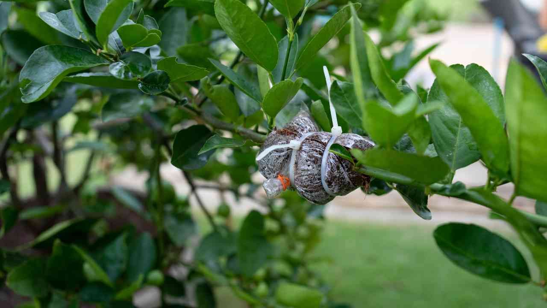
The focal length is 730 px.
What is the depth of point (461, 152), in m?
0.606
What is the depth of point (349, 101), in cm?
63.4
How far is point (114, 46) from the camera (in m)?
0.645
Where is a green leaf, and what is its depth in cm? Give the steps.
Position in the image: (475, 118)
Opposite edges: (438, 60), (508, 169)
Span in the image = √((508 - 438)² + (169 - 60)²) = 130 px
Actual span ≈ 9.6 cm
Depth = focal length · actual span / span in the image = 730 · 9.6 / 130 = 53.9 cm
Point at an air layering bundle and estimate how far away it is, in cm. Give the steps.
Position in the image: (310, 159)
Opposite edges: (256, 158), (372, 146)
Span in the image = √((372 - 256)² + (158 - 146)²) = 117 px
Actual span ≈ 10.1 cm
Depth = focal length · actual span / span in the image = 730 · 10.1 / 117 = 63.0 cm
